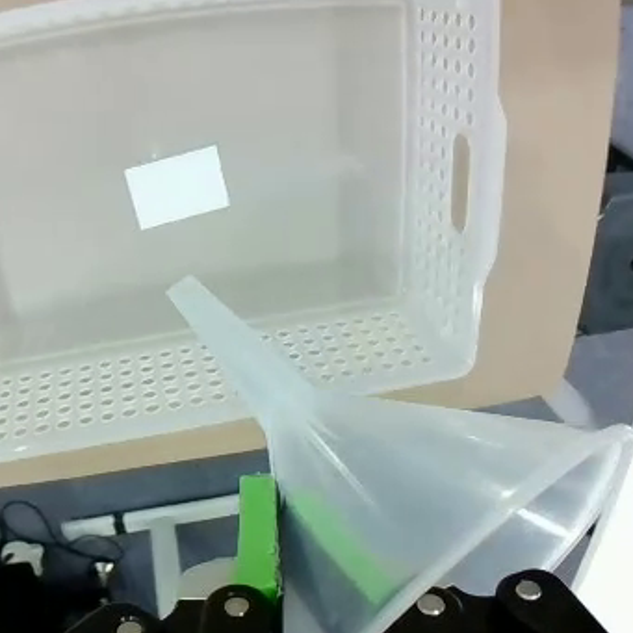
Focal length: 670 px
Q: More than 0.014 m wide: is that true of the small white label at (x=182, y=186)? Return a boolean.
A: True
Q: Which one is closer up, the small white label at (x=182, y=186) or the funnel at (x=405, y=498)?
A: The funnel
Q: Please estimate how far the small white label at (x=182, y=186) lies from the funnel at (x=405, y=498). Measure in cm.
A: About 26.5 cm
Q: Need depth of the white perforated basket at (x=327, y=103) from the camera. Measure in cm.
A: About 34.3 cm
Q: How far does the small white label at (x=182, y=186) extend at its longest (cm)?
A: About 4.9 cm
